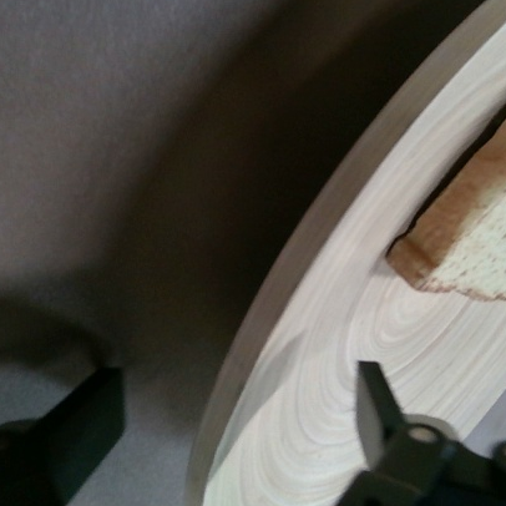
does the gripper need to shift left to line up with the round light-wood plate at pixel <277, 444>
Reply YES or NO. NO
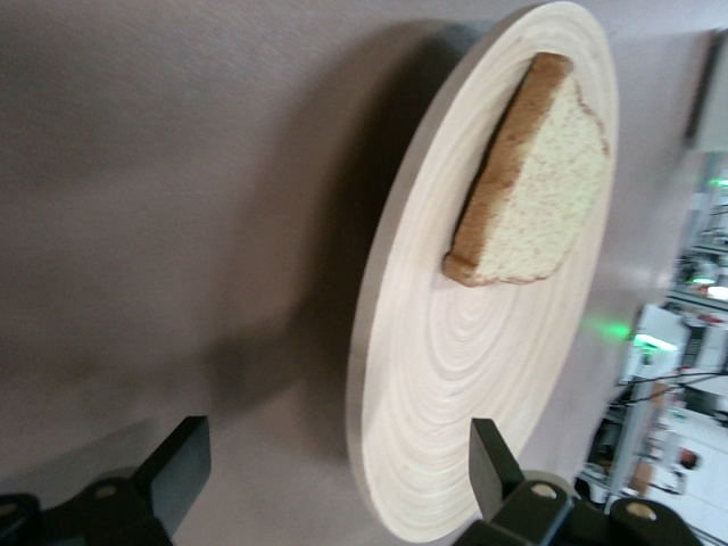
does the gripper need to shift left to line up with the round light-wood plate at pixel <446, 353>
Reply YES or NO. NO
